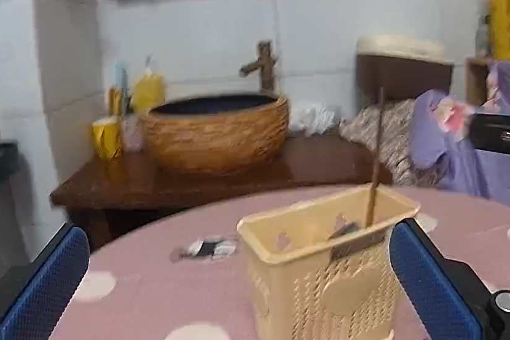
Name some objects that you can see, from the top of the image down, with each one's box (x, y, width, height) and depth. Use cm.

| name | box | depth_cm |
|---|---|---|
| brown faucet | [239, 41, 39, 53] | 110.2 |
| yellow soap bottle | [132, 56, 33, 58] | 114.2 |
| woven basin | [140, 94, 149, 80] | 79.6 |
| yellow mug | [92, 117, 30, 43] | 105.1 |

